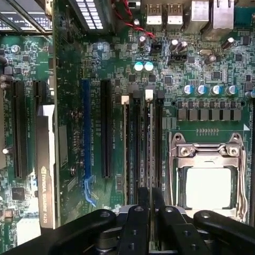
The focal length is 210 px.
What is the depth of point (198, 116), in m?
0.19
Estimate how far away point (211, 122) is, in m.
0.20
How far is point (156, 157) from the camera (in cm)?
19.8
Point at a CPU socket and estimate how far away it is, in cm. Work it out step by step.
Location: (208, 183)
Edge pixels: (169, 177), (245, 177)
Size in the image = 245 - 169 = 76 px
True size ~ 7.2 cm
Depth = focal length * true size / size in the image = 210 * 7.2 / 76 = 19.9 cm
